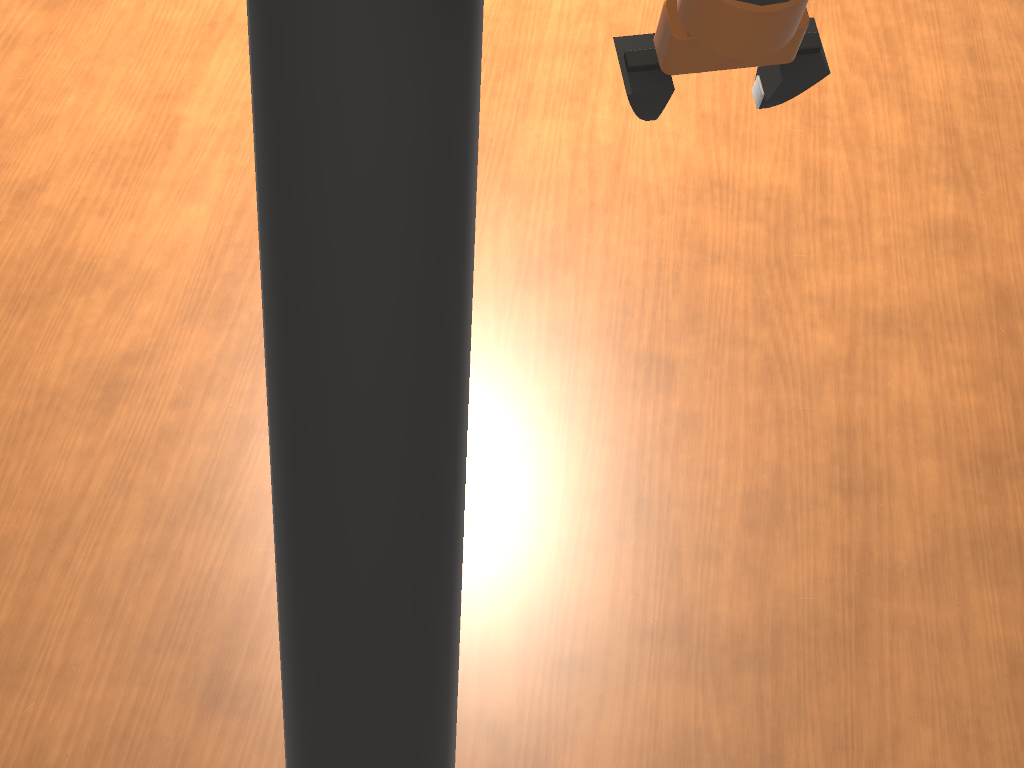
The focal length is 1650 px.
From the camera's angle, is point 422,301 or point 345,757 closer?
point 422,301

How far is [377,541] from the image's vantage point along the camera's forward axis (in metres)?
0.499

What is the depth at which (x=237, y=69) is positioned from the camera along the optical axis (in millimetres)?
1574

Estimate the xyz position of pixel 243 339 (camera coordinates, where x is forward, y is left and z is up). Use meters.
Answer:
(1.289, 0.210, 0.035)

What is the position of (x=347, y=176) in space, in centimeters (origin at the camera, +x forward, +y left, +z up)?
(42.7, 4.3, 5.4)

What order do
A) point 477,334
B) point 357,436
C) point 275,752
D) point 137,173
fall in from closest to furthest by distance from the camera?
point 357,436, point 275,752, point 477,334, point 137,173

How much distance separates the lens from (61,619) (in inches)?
42.74

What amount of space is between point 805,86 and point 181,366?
567 mm

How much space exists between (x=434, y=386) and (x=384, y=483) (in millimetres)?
34

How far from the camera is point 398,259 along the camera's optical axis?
17.46 inches

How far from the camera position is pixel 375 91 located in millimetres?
412

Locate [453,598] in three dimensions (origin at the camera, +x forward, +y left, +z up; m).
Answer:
(0.540, 0.019, -0.070)

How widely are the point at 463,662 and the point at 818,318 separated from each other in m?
0.436

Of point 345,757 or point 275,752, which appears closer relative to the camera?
point 345,757

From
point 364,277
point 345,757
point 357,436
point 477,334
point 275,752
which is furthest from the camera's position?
point 477,334

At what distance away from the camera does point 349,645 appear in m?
0.525

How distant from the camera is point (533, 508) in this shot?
115.8 cm

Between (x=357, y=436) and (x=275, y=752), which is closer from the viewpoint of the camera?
(x=357, y=436)

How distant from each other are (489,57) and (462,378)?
114.3cm

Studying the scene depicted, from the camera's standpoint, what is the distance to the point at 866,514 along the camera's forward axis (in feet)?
3.785

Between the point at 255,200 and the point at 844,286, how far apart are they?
505 millimetres

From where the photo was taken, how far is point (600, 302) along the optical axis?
1.322m

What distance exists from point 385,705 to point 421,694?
1.3 centimetres
